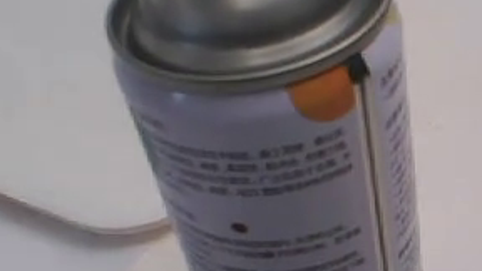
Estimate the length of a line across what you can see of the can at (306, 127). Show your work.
Actual size ~ 5.5 cm
Endpoints: (150, 166), (407, 102)
Size in the image = sqrt((407 - 150)**2 + (166 - 102)**2) = 265 px
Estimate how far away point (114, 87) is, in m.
0.387
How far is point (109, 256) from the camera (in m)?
0.309
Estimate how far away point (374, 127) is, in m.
0.164
